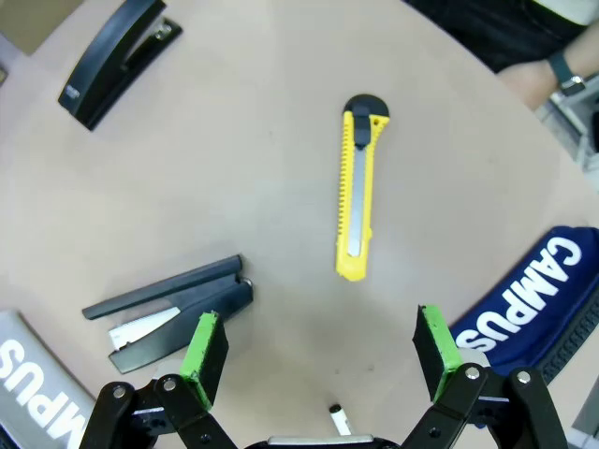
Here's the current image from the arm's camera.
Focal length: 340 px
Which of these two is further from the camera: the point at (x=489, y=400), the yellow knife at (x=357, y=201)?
The yellow knife at (x=357, y=201), it's more distant.

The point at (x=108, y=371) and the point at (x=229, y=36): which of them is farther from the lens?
The point at (x=229, y=36) is more distant.

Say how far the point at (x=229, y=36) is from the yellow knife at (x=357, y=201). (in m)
Close to 0.178 m.

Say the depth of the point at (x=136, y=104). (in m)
That's 0.242 m.

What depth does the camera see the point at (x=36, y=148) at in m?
Around 0.228 m.

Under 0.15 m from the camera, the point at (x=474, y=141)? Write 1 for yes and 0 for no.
0

